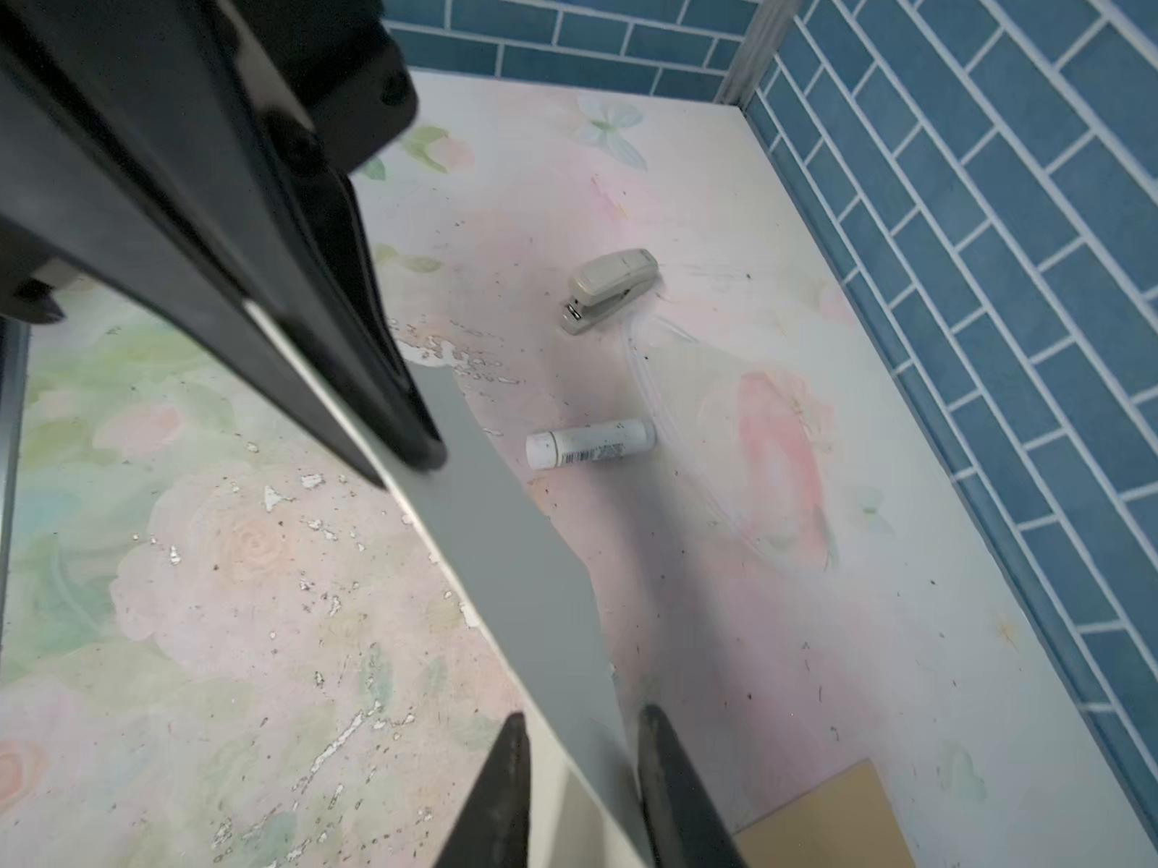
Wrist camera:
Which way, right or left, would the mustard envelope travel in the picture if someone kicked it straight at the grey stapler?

Left.

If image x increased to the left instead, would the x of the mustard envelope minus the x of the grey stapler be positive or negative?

Negative.

